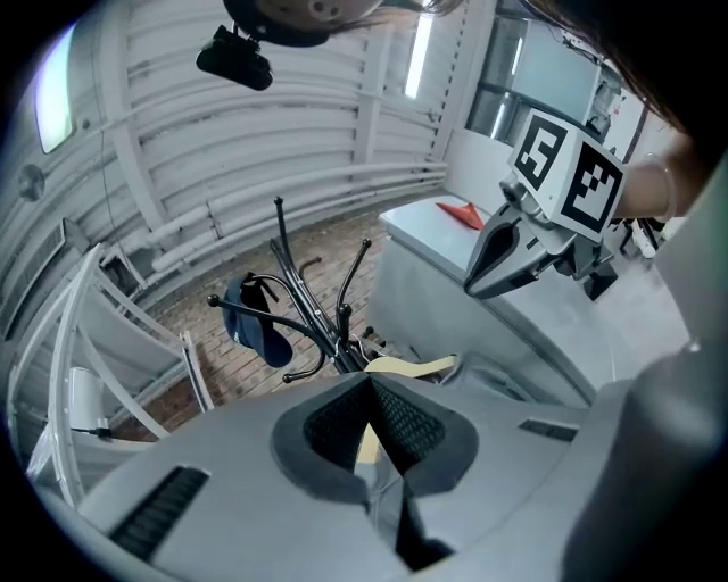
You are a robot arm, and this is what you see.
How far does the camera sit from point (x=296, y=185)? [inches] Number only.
43.1
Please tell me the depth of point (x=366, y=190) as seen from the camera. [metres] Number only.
1.690
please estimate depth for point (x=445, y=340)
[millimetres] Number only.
487
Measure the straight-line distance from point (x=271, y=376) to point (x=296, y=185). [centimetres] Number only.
123.8
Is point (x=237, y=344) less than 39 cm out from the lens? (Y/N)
N
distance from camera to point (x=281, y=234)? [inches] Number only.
15.3
